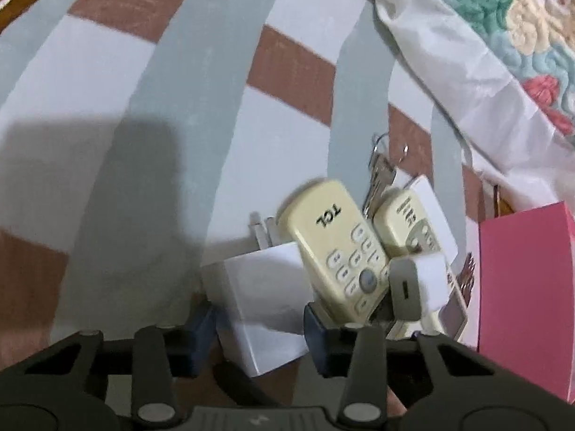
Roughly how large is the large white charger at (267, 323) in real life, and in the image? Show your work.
True size ≈ 5.5 cm
Edge pixels: (249, 253), (279, 367)
Size in pixels = sqrt((279 - 249)^2 + (367 - 253)^2) = 118 px
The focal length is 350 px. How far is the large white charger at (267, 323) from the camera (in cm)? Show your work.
Depth = focal length * true size / size in pixels = 350 * 5.5 / 118 = 16.3 cm
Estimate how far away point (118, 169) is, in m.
0.167
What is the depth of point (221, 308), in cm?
15.6
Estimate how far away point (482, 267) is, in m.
0.325
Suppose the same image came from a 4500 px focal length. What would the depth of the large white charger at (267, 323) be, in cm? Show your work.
Depth = focal length * true size / size in pixels = 4500 * 5.5 / 118 = 209.7 cm
